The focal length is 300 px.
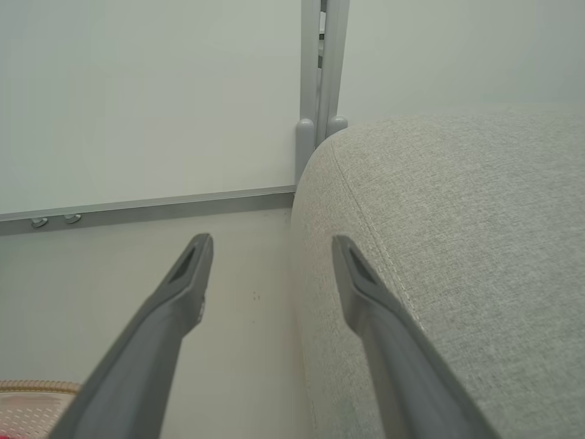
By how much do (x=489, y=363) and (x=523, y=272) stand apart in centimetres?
5.4

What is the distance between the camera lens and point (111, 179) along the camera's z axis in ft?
1.96

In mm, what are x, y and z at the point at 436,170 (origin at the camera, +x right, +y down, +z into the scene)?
(111, -38, 241)

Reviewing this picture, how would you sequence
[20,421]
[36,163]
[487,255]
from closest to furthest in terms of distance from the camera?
[487,255]
[20,421]
[36,163]

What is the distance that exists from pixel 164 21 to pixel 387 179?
44.0 cm

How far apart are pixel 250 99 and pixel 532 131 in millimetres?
425

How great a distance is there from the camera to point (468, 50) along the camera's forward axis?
0.56 m

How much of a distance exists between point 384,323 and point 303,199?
26.6 cm

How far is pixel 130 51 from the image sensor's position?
45.8cm

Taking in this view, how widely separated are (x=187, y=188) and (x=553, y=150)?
0.59m

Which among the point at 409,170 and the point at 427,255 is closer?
the point at 427,255

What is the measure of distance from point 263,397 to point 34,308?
0.46 m

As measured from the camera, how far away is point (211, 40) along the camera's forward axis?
0.47m

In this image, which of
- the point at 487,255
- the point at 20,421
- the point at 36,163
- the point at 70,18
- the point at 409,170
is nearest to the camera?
the point at 487,255

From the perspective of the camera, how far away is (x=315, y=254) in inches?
10.57

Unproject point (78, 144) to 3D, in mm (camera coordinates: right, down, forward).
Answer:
(-417, -147, 537)

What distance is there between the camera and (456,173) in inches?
9.18

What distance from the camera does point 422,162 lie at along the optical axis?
25.2 centimetres

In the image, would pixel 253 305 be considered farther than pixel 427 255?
Yes

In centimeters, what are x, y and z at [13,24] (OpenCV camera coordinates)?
(-43.1, -30.4, 39.7)

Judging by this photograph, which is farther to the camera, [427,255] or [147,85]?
[147,85]

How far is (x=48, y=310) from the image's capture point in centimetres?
50.4

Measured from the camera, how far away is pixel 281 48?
50.4 centimetres
